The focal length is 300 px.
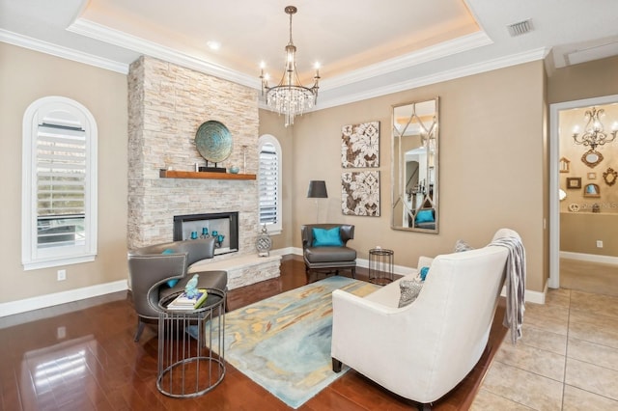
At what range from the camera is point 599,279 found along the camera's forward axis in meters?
4.95

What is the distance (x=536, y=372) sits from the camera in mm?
2465

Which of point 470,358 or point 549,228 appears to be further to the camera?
point 549,228

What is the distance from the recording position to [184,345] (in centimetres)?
286

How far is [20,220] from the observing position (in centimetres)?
359

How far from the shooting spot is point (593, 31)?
3.38 m

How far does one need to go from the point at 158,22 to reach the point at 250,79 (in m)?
1.59

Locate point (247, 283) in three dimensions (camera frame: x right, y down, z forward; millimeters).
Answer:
(-943, 1195, 4664)

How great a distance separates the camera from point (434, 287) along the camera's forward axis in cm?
175

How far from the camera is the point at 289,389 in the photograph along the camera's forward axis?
223 cm

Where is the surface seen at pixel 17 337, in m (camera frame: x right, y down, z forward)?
(-2.88, 1.31, 3.00)

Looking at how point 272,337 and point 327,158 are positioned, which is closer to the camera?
point 272,337

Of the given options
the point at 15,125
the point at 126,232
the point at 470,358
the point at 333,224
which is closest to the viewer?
the point at 470,358

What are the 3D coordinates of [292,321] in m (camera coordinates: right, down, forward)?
(-0.19, 1.27, 3.32)

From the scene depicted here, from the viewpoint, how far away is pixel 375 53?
185 inches

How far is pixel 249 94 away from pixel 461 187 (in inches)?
149

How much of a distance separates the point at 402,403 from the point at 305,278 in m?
2.96

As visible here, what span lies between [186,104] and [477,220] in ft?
15.1

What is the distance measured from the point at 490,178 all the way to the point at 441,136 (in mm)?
952

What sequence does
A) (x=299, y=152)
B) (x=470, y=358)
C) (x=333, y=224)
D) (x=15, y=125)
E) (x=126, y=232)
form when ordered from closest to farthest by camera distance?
(x=470, y=358) < (x=15, y=125) < (x=126, y=232) < (x=333, y=224) < (x=299, y=152)

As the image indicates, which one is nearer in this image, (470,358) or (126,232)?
(470,358)

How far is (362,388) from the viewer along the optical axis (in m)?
2.25

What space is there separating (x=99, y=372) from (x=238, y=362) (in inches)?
42.7
